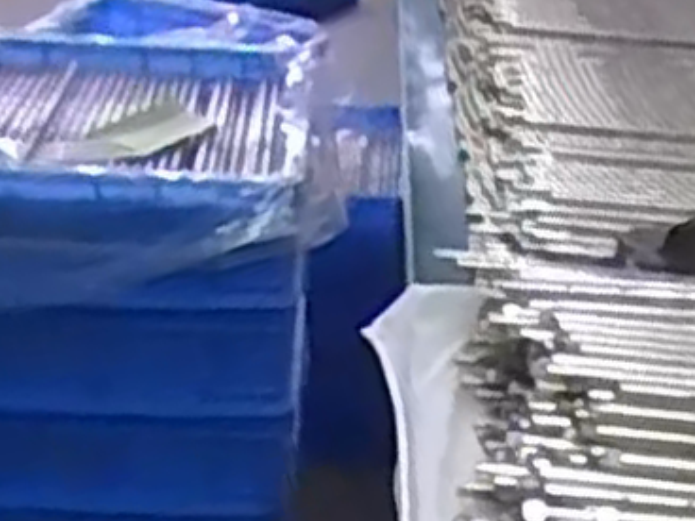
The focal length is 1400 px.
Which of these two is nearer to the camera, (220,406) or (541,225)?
(541,225)

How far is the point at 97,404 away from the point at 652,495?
25.59 inches

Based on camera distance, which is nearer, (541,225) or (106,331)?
(541,225)

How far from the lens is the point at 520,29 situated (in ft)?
3.752

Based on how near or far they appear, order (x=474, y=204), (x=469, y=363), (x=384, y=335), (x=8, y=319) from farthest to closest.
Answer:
(x=8, y=319) → (x=474, y=204) → (x=384, y=335) → (x=469, y=363)

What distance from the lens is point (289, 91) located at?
1.240m

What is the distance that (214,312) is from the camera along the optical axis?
1125 millimetres

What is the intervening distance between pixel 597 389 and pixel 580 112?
383mm

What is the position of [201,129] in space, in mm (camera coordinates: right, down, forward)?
(-124, -111, 1195)

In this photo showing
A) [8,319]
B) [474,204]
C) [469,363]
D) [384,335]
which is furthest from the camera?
[8,319]

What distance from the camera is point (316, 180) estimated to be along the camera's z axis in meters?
1.115

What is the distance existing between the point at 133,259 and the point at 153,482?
0.735 ft

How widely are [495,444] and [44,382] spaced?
531 millimetres

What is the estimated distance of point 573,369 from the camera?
0.672 m

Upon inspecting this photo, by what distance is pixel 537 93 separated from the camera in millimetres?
1046

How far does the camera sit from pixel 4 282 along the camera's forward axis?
3.577ft

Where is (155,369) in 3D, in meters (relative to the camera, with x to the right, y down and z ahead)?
(-0.158, 0.090, 1.146)

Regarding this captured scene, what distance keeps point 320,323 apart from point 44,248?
0.669 metres

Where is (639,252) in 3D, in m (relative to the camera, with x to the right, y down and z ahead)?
(0.167, -0.005, 0.804)

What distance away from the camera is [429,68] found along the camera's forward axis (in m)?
1.225

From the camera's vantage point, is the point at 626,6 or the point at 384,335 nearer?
the point at 384,335

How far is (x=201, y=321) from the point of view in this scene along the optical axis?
3.695 ft

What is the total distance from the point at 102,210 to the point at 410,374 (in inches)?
14.39
